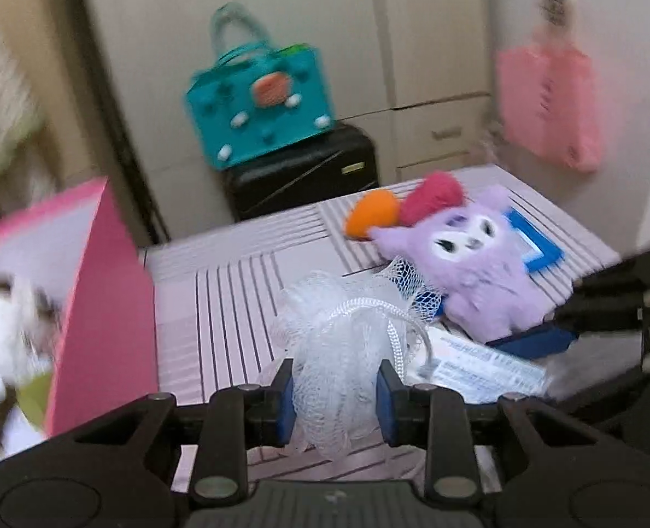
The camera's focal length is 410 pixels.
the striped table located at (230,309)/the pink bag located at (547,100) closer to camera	The striped table
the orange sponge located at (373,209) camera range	34.3 cm
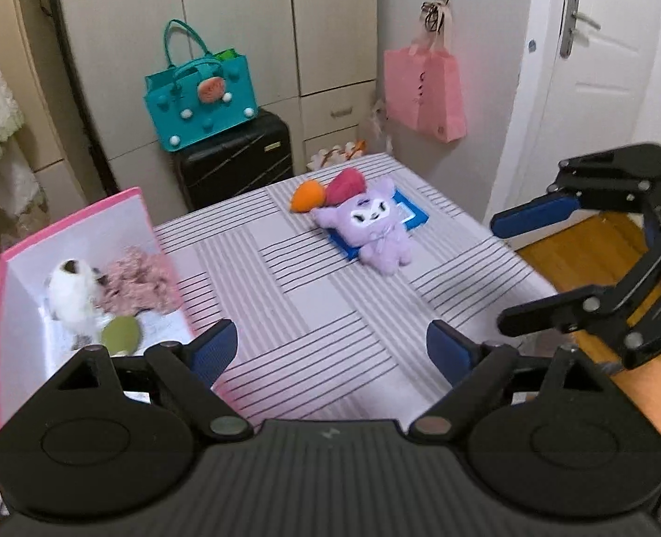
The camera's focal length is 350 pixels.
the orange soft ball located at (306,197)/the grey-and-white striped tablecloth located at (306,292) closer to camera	The grey-and-white striped tablecloth
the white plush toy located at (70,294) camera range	29.5 cm
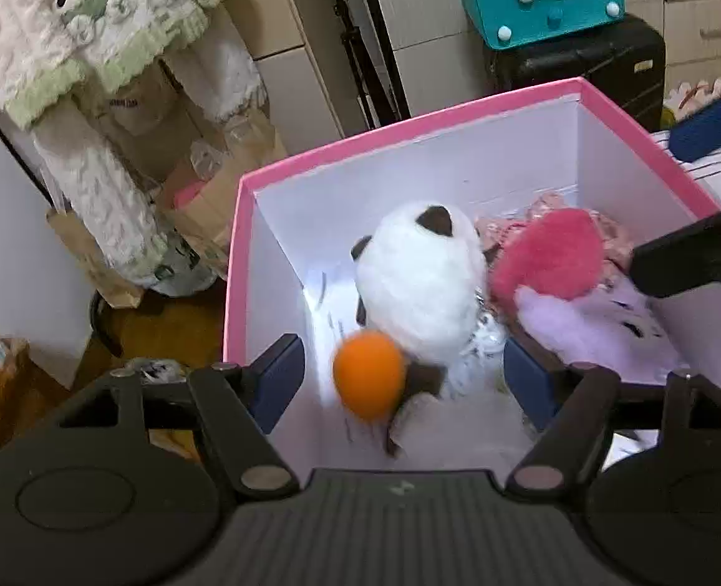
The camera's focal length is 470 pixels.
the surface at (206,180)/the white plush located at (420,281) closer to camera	The white plush located at (420,281)
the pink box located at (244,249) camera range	22.5 cm
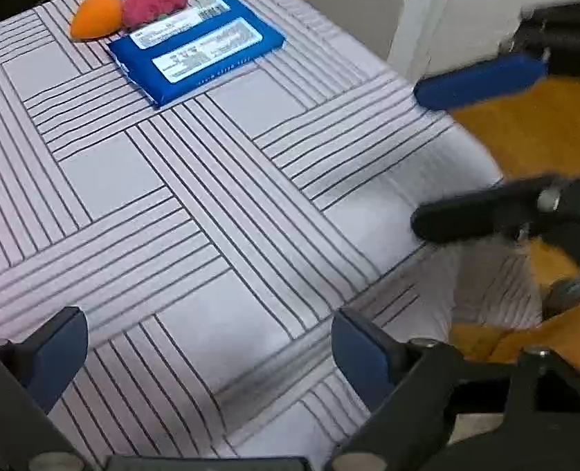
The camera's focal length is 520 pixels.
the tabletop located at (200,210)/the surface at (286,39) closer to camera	The tabletop located at (200,210)
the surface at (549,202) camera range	14.0 cm
